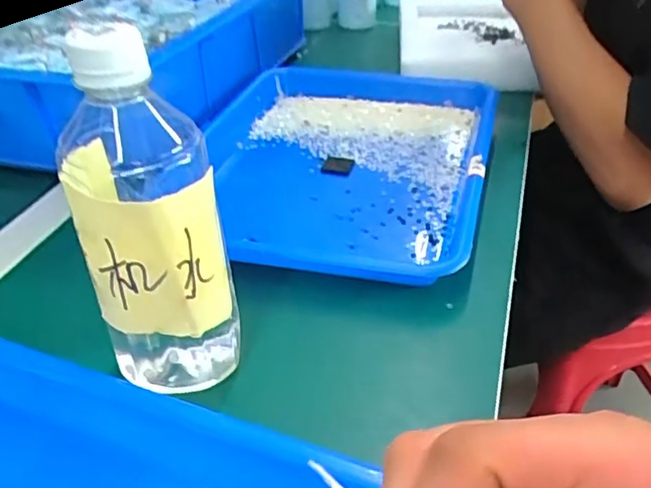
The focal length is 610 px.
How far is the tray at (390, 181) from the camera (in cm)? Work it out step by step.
Edges: (205, 139), (492, 139)
True size: about 24.8 cm
Size in pixels = 492 - 205 = 287 px
Distance from the camera = focal length * true size / size in pixels = 610 * 24.8 / 287 = 52.7 cm
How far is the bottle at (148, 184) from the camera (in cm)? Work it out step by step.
Edges: (99, 26), (191, 391)
True size: about 18.6 cm
Size in pixels = sqrt((191 - 99)^2 + (391 - 26)^2) = 376 px
Distance from the camera = focal length * true size / size in pixels = 610 * 18.6 / 376 = 30.2 cm
